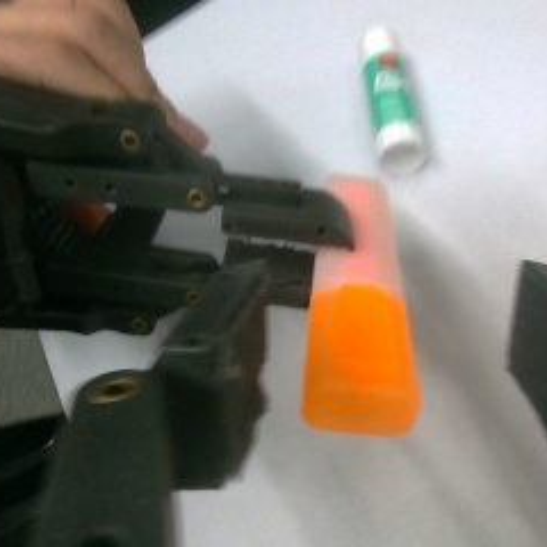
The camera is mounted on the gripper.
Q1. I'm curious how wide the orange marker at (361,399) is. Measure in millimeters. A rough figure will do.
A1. 25 millimeters

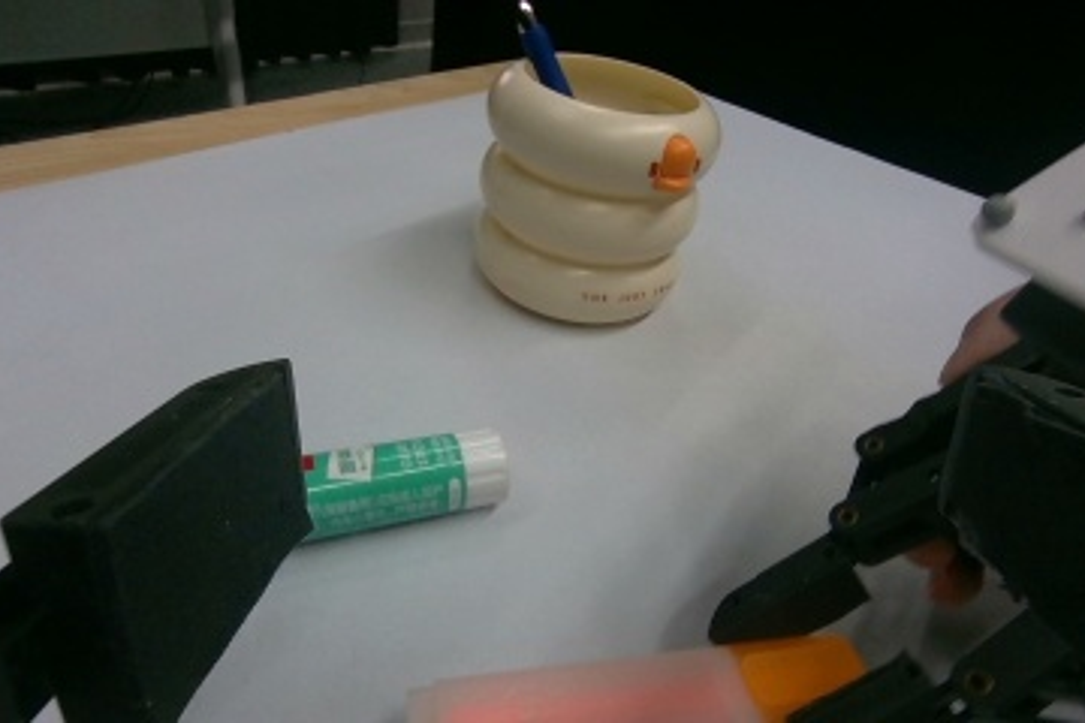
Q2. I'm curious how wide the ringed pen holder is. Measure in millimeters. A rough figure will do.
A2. 98 millimeters

